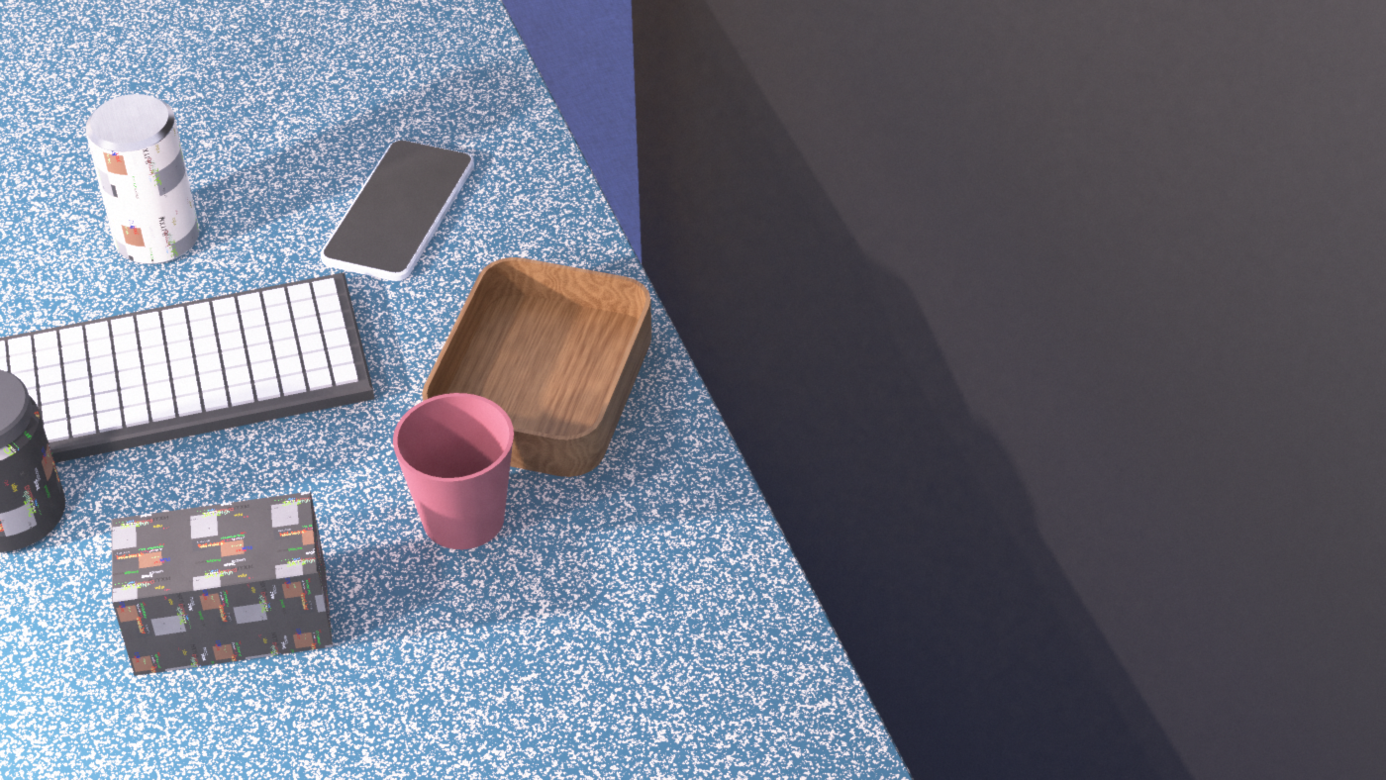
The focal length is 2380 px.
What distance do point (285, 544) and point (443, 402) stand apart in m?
0.16

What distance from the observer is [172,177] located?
1.80 m

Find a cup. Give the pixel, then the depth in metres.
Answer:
(455,451), 1.657 metres

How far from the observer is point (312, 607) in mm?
1552

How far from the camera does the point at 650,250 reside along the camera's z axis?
266.9 cm

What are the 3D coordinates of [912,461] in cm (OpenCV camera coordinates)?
(18.3, 6.0, 198.8)

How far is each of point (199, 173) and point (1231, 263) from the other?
0.91m

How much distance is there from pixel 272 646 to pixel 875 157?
2.059ft

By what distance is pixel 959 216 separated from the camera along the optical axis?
1735 mm

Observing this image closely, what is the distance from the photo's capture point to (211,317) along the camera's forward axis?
1784 mm

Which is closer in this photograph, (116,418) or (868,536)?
(116,418)

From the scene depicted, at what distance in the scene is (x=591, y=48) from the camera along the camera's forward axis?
3.33 m

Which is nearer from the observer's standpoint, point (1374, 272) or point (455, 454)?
point (1374, 272)

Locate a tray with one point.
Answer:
[548,357]

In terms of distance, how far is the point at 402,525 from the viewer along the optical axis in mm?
1659

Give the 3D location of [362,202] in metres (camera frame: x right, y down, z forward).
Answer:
(-0.262, -0.149, 1.883)

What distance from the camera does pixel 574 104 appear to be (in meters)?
3.25

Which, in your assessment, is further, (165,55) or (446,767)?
(165,55)

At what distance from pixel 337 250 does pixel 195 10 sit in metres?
0.36
